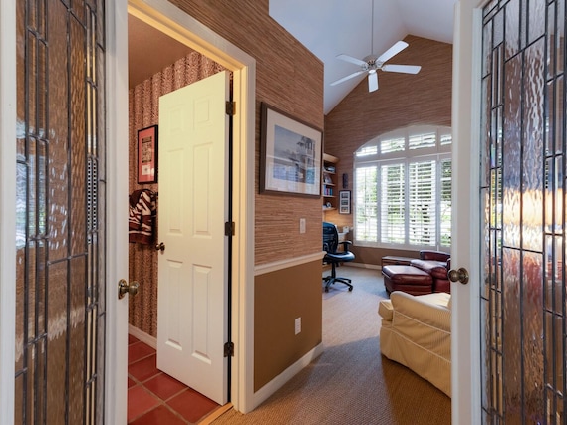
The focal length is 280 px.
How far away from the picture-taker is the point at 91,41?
0.87 m

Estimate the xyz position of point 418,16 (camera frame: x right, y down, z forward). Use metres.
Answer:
(2.27, -3.32, 4.74)

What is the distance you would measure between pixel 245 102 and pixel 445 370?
2159 mm

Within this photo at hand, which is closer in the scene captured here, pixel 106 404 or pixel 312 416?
pixel 106 404

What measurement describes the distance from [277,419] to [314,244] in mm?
1232

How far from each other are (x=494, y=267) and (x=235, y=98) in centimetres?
157

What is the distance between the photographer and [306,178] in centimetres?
226

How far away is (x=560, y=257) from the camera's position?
0.71m

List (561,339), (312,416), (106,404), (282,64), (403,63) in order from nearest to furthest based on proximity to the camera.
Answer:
(561,339)
(106,404)
(312,416)
(282,64)
(403,63)

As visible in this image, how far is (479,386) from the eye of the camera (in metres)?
0.99

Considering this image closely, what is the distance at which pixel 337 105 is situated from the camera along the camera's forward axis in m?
6.64

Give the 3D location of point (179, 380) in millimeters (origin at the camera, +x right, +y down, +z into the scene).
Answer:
(-741, 1203, 2019)

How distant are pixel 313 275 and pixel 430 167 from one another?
434 centimetres

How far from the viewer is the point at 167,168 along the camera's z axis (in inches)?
83.3

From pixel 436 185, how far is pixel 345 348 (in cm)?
416

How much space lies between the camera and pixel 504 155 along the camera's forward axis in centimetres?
91

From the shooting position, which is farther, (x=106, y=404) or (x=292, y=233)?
(x=292, y=233)

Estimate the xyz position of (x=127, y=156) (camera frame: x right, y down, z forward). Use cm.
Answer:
(-54, -19, 98)

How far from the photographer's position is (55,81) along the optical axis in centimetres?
74

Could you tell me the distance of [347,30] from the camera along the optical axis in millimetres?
4658

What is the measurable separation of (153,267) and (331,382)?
1.72 meters

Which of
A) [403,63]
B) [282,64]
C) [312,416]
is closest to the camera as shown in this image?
[312,416]

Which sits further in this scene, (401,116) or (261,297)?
(401,116)
